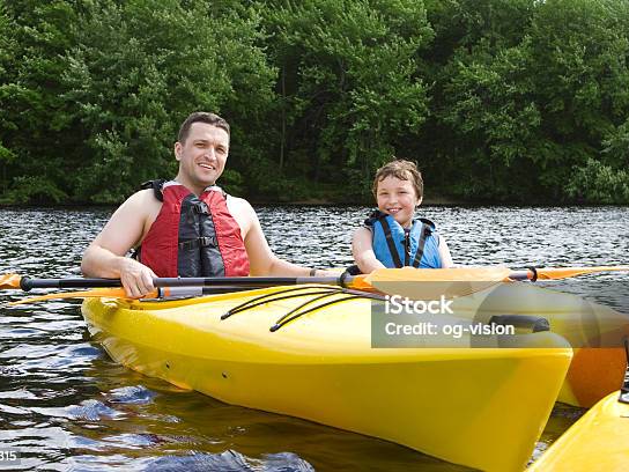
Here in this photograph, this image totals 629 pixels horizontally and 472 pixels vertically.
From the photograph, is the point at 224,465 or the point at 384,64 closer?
the point at 224,465

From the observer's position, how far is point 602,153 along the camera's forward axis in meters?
30.6

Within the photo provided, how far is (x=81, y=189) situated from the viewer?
2683cm

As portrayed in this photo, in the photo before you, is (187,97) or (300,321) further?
(187,97)

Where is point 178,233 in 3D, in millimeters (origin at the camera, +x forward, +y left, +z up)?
(4751, 784, 17)

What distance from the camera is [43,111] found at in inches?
1099

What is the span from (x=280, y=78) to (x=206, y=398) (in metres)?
30.2

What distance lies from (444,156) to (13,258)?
25457mm

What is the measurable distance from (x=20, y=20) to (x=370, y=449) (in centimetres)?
2916

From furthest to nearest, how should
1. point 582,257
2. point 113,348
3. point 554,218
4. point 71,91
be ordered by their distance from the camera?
point 71,91 → point 554,218 → point 582,257 → point 113,348

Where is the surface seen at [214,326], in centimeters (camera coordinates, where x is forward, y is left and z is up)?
(391, 47, -43)

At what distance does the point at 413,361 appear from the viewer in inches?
113

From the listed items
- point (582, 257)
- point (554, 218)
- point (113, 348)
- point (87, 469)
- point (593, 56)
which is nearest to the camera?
point (87, 469)

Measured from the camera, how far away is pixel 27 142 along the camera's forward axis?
93.8ft

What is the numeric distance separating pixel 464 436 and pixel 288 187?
28648 millimetres

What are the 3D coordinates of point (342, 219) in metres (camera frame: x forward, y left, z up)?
(20.57, -0.71, 0.42)

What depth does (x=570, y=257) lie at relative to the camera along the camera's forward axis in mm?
10865

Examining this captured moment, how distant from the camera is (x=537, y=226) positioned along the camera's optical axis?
1757cm

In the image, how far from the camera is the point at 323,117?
110 feet

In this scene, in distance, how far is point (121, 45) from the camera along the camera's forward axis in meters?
26.9

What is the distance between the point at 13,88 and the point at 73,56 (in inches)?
99.3

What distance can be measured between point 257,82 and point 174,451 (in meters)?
28.1

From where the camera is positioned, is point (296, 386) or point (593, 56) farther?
point (593, 56)
